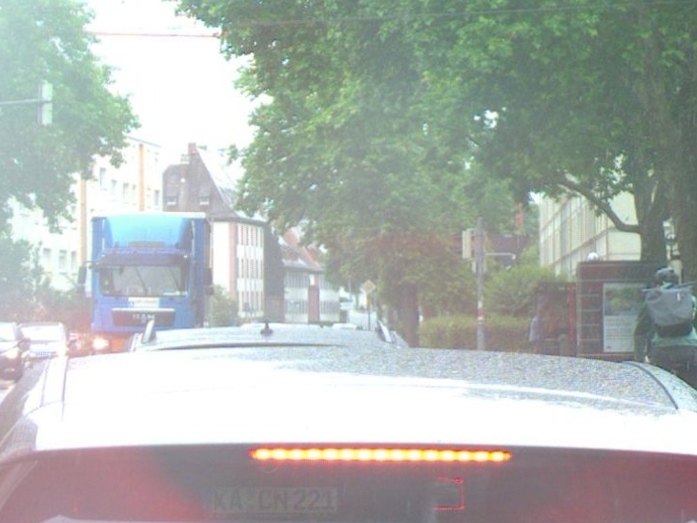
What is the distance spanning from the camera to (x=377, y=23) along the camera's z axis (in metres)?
72.7

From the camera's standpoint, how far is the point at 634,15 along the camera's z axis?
237 ft

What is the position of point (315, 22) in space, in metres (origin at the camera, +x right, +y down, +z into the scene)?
(-0.71, -5.02, 69.49)

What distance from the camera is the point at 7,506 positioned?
4326 mm

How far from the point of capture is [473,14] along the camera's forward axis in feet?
202

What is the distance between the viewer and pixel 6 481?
4273 millimetres

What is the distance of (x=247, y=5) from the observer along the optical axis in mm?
64303

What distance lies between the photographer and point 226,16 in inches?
2691

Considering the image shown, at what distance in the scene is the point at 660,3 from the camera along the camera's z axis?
6833 cm

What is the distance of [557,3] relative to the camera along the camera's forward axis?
6962cm
